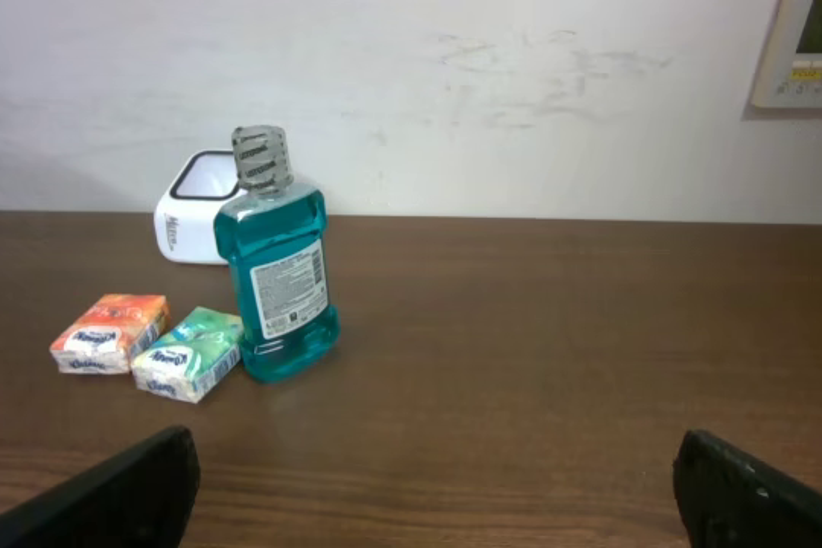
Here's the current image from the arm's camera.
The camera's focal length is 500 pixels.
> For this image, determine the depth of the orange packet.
372 mm.
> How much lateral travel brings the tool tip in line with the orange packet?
238 mm to the left.
